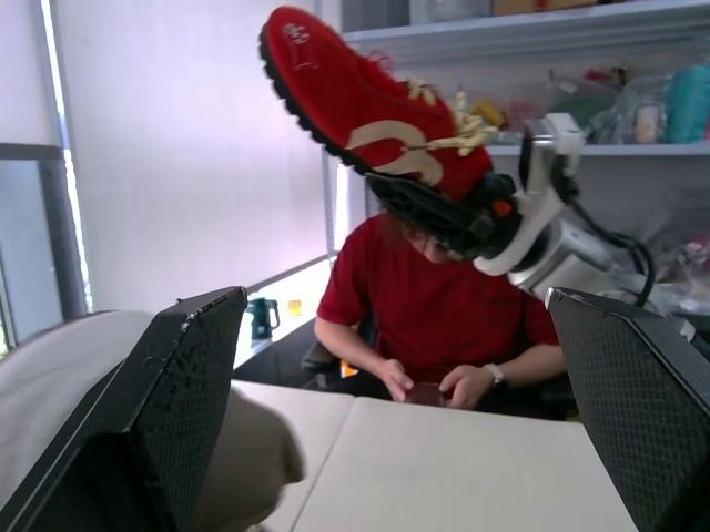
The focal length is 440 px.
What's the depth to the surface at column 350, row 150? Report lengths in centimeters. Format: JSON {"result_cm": 22.4}
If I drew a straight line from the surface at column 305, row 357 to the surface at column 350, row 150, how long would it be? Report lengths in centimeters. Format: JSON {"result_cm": 87.7}
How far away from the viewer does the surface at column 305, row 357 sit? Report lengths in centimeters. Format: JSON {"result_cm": 104.9}
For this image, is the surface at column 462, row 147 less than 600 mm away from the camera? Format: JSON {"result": true}
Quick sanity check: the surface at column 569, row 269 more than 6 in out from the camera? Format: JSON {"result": true}
